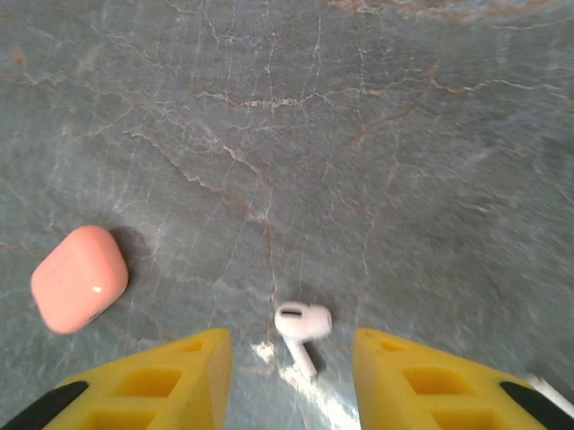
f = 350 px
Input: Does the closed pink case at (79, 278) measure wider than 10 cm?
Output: no
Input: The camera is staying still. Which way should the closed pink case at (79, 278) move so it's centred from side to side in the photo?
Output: right
